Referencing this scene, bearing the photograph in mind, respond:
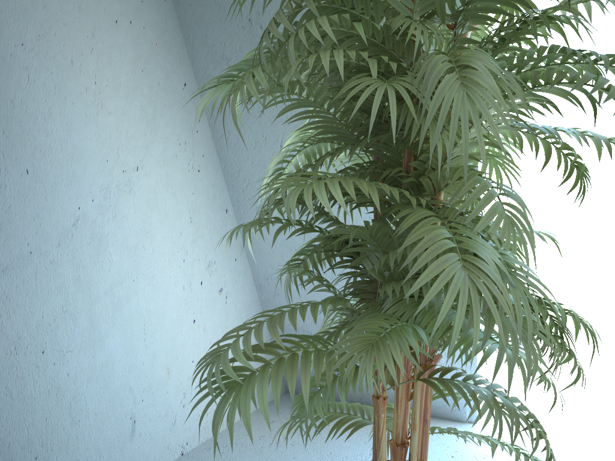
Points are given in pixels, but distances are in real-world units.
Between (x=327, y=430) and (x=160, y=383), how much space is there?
96 centimetres

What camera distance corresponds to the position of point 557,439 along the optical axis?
8.85 feet

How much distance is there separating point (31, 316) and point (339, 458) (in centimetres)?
143

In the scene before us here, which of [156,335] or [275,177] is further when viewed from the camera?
[156,335]

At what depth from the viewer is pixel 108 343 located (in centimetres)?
180

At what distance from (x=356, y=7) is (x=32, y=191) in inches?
39.8

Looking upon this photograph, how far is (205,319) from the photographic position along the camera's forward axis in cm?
236

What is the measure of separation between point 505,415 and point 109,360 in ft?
4.14

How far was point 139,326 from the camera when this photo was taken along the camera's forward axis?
1.94 metres

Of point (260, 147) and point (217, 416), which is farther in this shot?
point (260, 147)

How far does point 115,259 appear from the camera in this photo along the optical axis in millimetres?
1810

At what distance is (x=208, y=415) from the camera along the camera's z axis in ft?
7.95

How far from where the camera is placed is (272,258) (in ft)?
8.70

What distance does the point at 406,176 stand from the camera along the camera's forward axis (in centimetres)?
114

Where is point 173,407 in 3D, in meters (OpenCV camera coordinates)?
(-0.55, 0.72, 2.16)

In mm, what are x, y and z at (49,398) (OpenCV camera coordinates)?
(-762, 496, 1574)

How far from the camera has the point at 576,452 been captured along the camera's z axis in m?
2.53

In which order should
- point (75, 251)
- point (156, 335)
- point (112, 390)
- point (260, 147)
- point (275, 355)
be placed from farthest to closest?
point (260, 147)
point (156, 335)
point (112, 390)
point (75, 251)
point (275, 355)

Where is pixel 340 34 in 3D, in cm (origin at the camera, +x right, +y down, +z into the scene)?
(6, -36, 99)

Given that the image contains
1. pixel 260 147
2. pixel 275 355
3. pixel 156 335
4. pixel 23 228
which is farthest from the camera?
pixel 260 147

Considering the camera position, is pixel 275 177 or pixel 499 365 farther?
pixel 275 177

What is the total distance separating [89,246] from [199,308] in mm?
716

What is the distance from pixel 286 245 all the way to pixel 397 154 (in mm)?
1461
